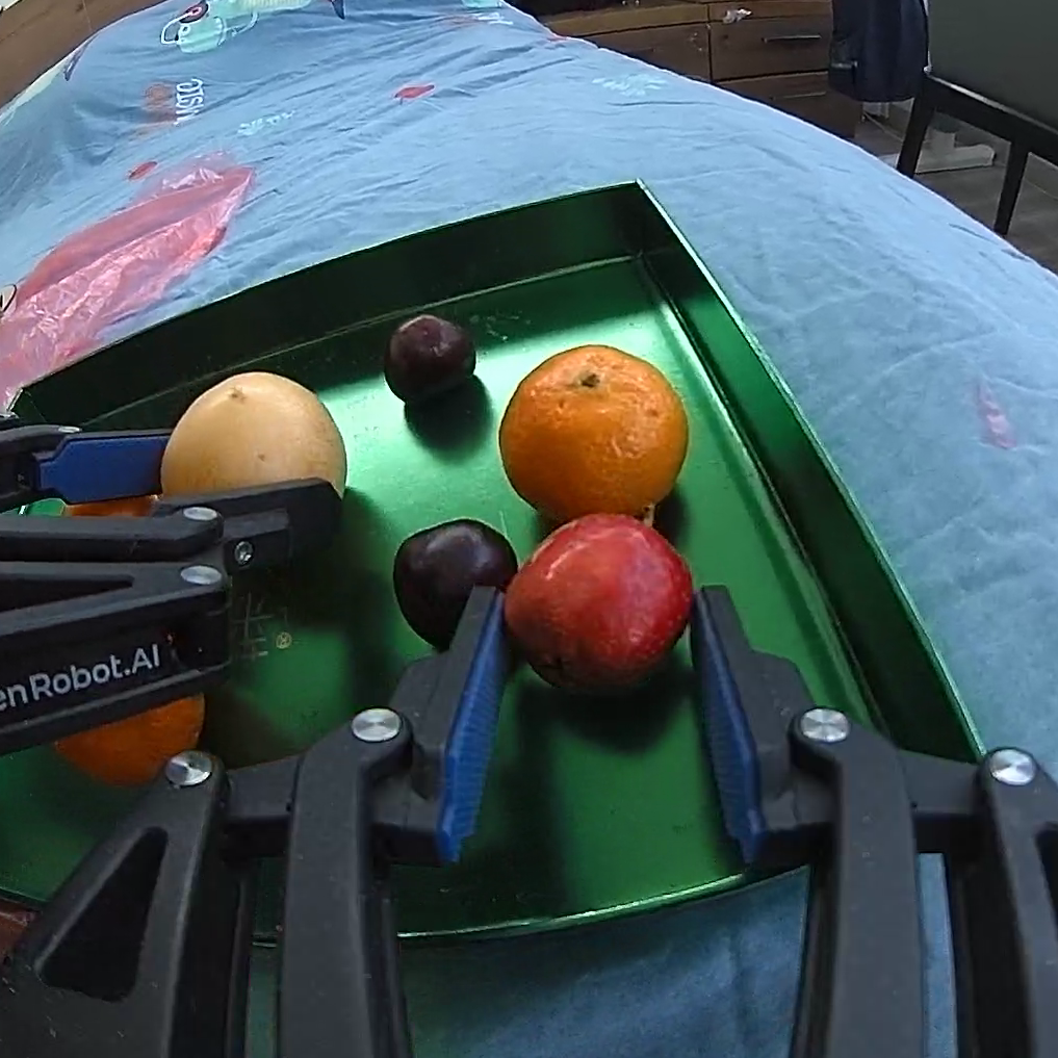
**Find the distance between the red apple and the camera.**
10.6 cm

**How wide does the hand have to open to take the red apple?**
3.4 cm

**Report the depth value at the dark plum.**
13.0 cm

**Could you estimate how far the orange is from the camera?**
13.8 cm

